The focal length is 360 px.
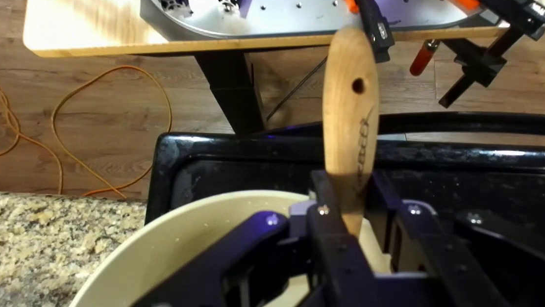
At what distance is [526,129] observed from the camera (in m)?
0.415

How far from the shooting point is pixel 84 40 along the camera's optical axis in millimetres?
418

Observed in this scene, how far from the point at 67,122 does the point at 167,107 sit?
0.377m

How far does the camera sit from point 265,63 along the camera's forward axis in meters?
1.393

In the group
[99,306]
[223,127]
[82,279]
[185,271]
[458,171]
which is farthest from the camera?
[223,127]

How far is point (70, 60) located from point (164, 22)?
1.249 metres

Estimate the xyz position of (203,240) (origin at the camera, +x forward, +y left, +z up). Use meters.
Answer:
(0.272, 0.052, -0.066)

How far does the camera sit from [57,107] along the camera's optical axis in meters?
1.400

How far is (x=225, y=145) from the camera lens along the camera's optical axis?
0.350 m

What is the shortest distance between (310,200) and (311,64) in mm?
1276

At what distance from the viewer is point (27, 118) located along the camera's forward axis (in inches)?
54.95

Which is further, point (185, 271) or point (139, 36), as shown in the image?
point (139, 36)

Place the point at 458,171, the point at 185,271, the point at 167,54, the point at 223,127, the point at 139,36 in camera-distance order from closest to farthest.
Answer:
the point at 185,271, the point at 458,171, the point at 139,36, the point at 167,54, the point at 223,127

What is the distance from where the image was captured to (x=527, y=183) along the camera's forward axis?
32.9 centimetres

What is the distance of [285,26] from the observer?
40.0 cm

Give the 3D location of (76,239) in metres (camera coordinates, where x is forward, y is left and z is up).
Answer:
(0.394, 0.211, -0.093)

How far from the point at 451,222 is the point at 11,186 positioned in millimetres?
1501

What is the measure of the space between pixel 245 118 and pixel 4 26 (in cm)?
130.9

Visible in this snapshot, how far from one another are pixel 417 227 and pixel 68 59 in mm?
1626

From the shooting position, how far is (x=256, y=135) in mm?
354

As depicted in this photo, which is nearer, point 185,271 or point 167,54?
point 185,271

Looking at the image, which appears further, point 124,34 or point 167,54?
point 167,54

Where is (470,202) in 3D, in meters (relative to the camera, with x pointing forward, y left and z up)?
(0.327, -0.185, -0.045)
